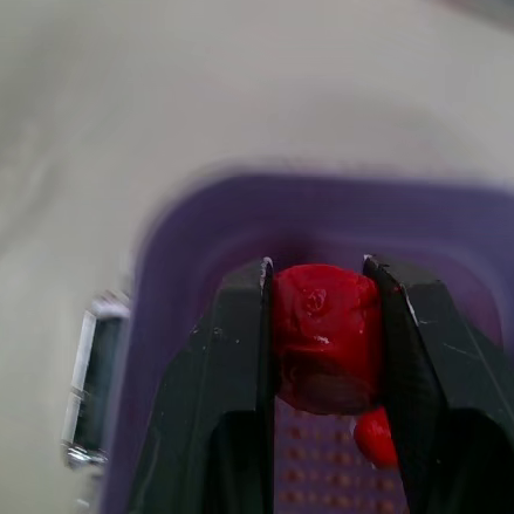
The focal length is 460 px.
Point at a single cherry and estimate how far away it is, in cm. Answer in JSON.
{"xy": [322, 323], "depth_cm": 7.9}
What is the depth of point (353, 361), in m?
0.077
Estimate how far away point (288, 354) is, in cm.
7.9
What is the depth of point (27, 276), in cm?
21.6
